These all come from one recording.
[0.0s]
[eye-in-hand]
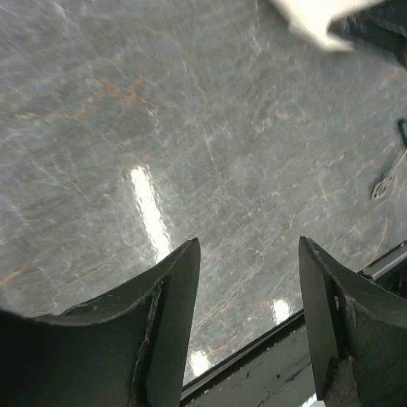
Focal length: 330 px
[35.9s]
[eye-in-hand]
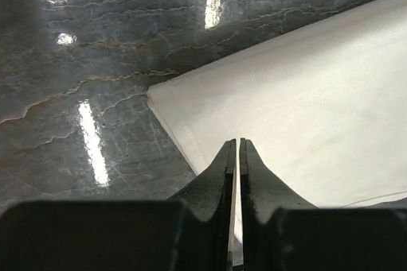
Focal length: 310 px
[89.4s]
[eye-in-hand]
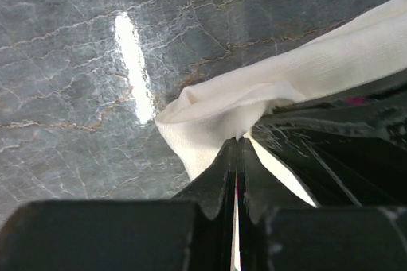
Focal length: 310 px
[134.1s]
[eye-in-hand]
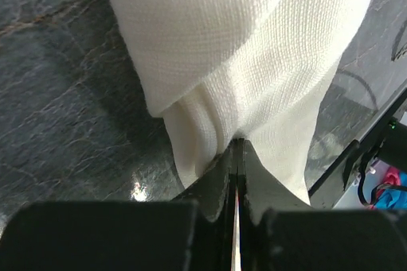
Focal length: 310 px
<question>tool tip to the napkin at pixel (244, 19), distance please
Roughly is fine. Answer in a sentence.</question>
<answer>Measured from the fingertips, the napkin at pixel (244, 19) is 3 inches away.</answer>
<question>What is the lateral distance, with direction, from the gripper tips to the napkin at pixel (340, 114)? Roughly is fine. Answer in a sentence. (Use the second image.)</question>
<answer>Compared with the fingertips, the napkin at pixel (340, 114) sits off to the side by 3 inches right.</answer>
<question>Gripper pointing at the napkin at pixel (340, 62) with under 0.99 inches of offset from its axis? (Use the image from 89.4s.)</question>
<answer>No.</answer>
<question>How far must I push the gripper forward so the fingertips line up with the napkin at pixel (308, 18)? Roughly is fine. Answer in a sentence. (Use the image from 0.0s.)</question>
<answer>The gripper's remaining advance to be level with the napkin at pixel (308, 18) is 12 inches.</answer>
